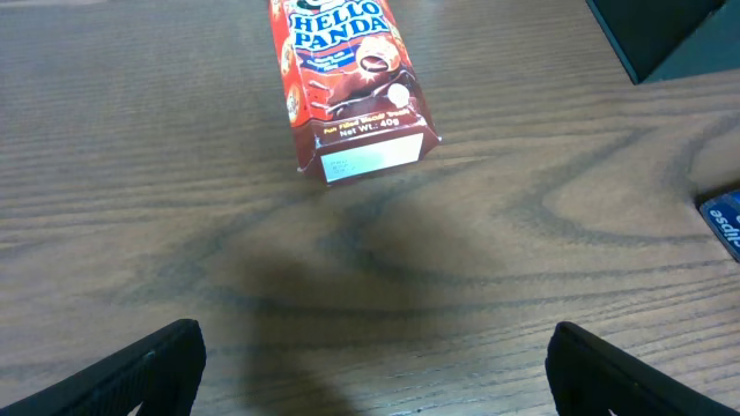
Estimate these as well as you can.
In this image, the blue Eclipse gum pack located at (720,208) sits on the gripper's right.
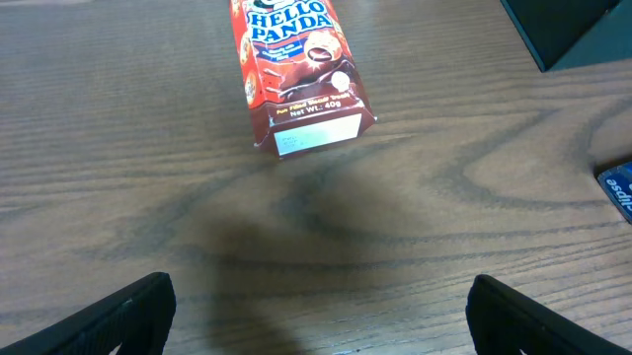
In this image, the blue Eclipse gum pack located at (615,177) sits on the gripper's right.
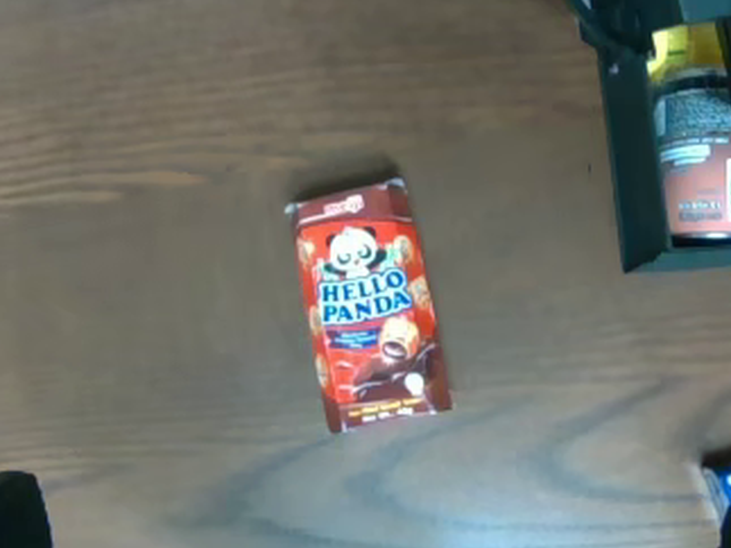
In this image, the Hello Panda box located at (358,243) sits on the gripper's left.
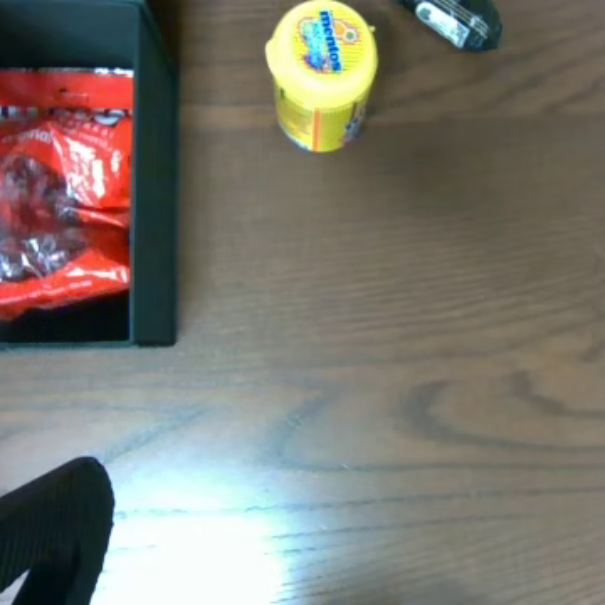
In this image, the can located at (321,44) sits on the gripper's left.
